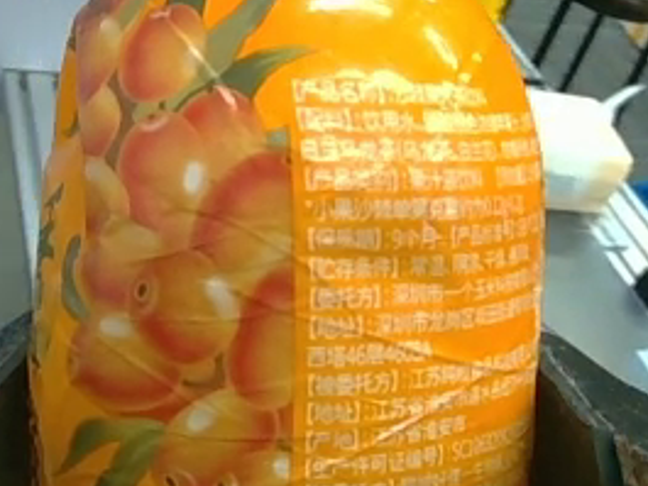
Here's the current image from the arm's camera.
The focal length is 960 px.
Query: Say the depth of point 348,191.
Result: 89 millimetres
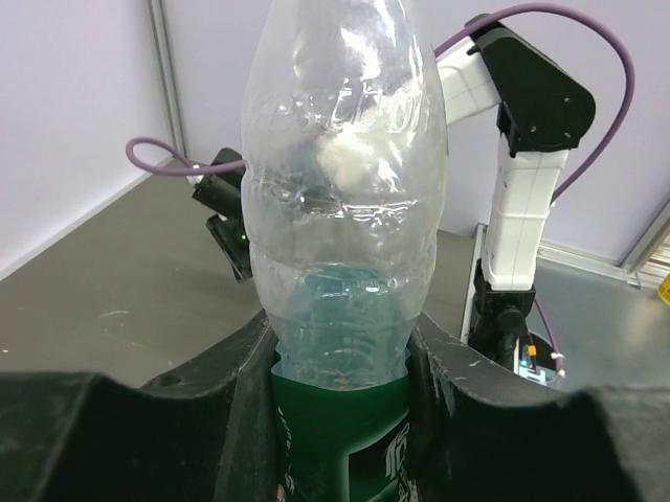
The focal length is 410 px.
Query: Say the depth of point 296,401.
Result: 96 millimetres
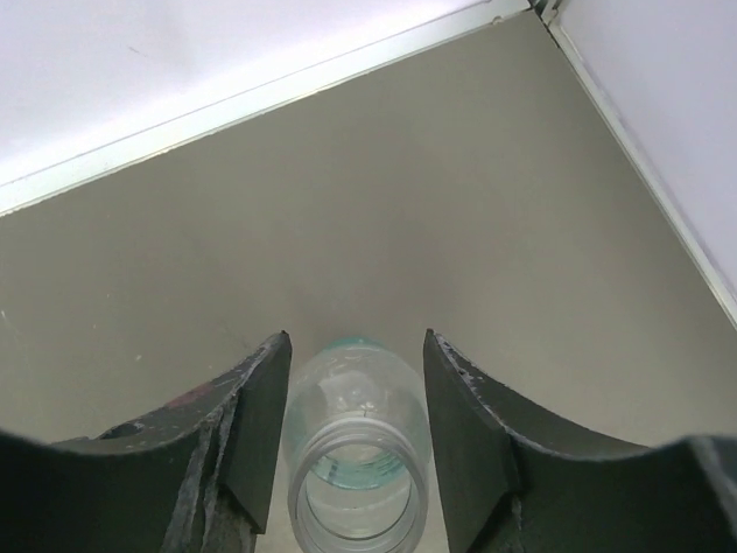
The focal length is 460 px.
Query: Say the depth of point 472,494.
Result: 83 millimetres
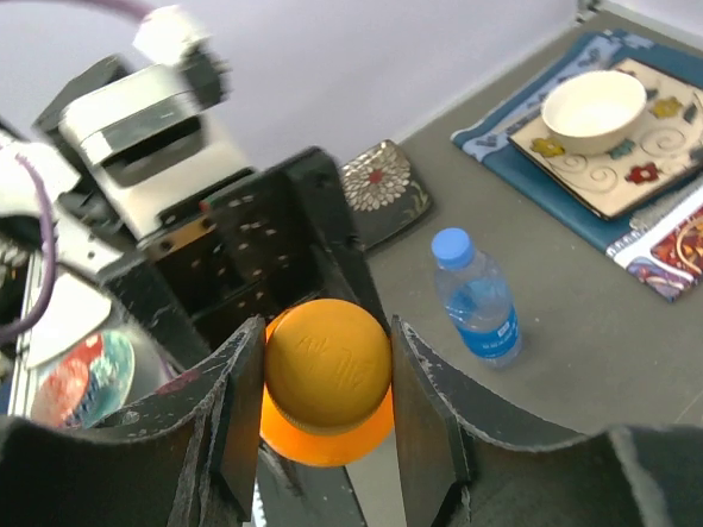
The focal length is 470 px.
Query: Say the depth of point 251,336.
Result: 124 millimetres
